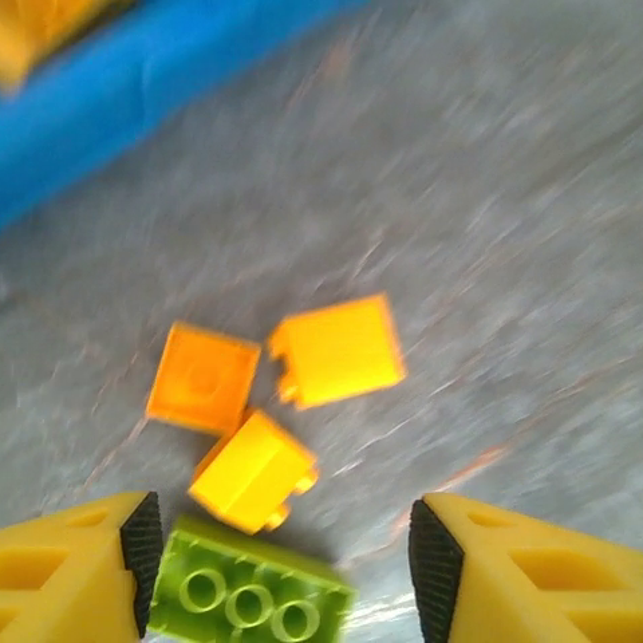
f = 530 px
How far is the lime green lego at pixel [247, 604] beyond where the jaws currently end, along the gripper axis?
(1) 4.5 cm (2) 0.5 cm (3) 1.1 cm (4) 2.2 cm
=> (1) 4.5 cm
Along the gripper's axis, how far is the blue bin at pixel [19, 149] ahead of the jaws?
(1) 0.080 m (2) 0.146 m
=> (1) 0.080 m
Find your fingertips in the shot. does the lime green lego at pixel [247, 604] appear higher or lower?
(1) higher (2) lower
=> (2) lower
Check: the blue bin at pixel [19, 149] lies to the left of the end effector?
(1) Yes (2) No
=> (1) Yes
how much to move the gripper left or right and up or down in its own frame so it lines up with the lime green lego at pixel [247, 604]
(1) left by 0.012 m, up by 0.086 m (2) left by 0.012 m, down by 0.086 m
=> (2) left by 0.012 m, down by 0.086 m
